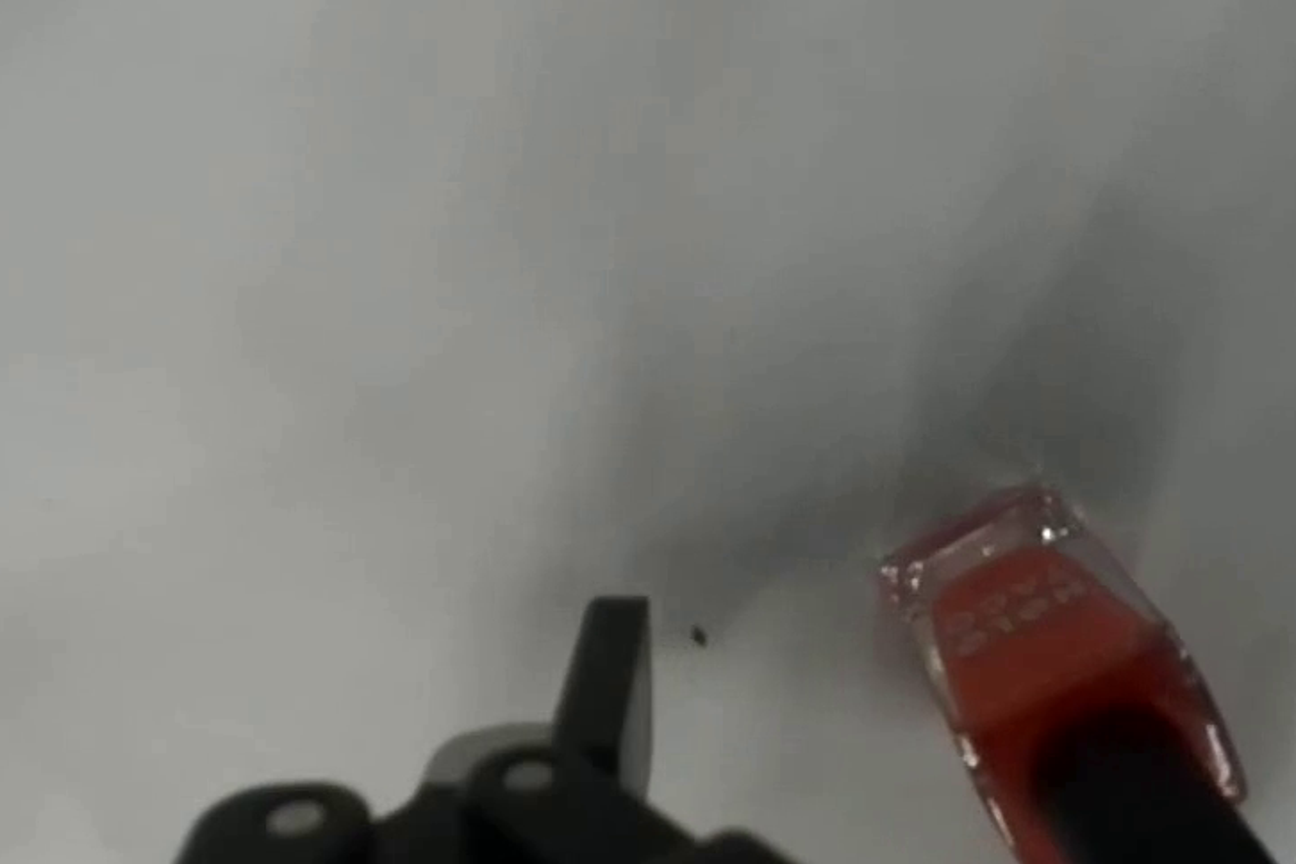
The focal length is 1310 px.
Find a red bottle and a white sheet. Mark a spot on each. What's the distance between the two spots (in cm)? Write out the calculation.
Red bottle: pixel (1048, 647), depth ≈ 15.4 cm
White sheet: pixel (350, 227), depth ≈ 16.1 cm
Offset across the image ≈ 9.8 cm
Depth offset = 16.1 − 15.4 = 0.7 cm
Distance = √(offset across the image² + depth offset²) = √(9.8² + 0.7²) = 9.8 cm
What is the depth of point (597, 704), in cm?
13.0
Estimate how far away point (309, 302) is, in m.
0.164
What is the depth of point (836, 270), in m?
0.170
